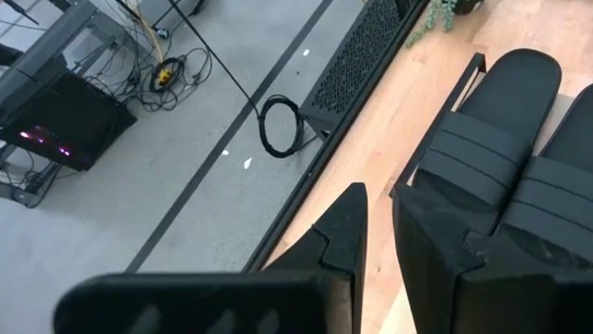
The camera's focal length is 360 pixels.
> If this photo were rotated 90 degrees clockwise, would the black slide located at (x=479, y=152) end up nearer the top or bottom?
bottom
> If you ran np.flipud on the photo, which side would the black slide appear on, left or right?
right
